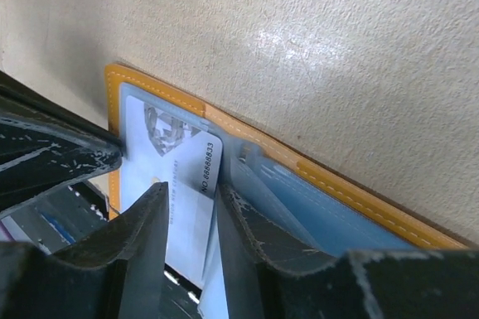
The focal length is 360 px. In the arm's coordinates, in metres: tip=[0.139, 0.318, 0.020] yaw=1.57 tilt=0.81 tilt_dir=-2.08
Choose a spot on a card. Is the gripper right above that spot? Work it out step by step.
Card: pixel (173, 152)
Spot straight below the gripper: (202, 187)
Offset right in the image ≈ -0.016 m
Offset up in the image ≈ 0.011 m
Image right, in the arm's axes = (cos(yaw), sin(yaw)) = (cos(1.57), sin(1.57)) = (0.001, 1.000)
Image up, in the arm's axes = (-sin(yaw), cos(yaw)) = (-1.000, 0.001)
Move = offset right · image right + offset up · image up = -0.016 · (0.001, 1.000) + 0.011 · (-1.000, 0.001) = (-0.011, -0.016) m
New position = tip + move = (0.139, 0.318) + (-0.011, -0.016) = (0.128, 0.302) m
Distance to move = √((-0.011)² + (-0.016)²) = 0.019 m
Lined up (within 0.02 m)? 0.019 < 0.02, so yes
